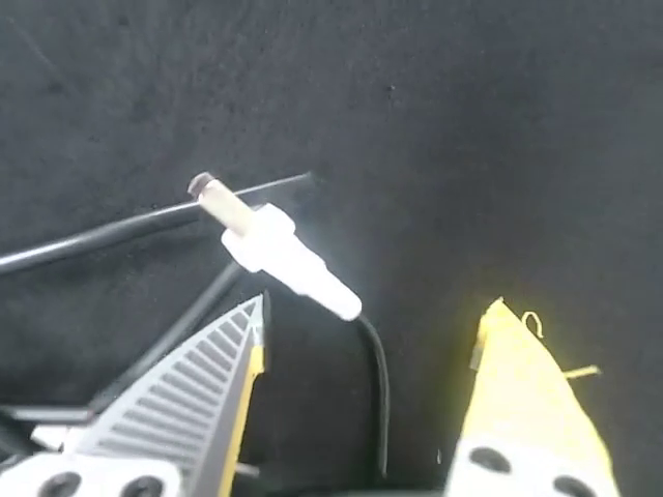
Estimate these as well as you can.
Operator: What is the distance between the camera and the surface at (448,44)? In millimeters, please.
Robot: The distance from the camera to the surface at (448,44) is 126 millimeters.
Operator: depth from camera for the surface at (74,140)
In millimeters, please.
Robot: The range from the camera to the surface at (74,140) is 107 millimeters.
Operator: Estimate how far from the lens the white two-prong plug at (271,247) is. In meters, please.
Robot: The white two-prong plug at (271,247) is at a depth of 0.116 meters.
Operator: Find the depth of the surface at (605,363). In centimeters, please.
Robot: From where the picture was taken, the surface at (605,363) is about 14.6 centimeters away.
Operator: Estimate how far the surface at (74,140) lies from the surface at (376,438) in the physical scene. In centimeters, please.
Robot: Going straight from the surface at (376,438) to the surface at (74,140) covers 10.8 centimeters.
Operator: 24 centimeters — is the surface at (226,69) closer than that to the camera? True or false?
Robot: true
